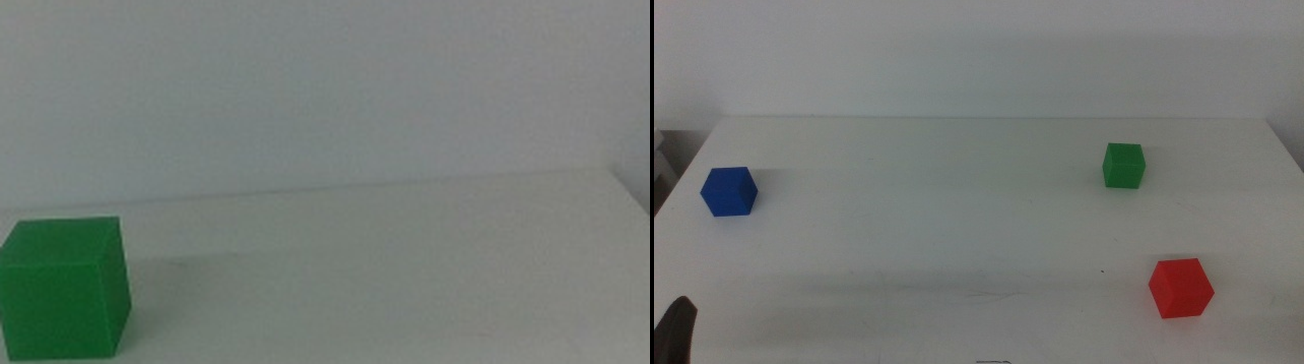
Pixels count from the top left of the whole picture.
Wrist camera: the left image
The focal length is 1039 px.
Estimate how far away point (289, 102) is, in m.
0.625
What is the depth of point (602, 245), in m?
0.543
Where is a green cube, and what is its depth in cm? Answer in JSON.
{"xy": [60, 291], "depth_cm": 46.9}
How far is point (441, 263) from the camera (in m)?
0.540
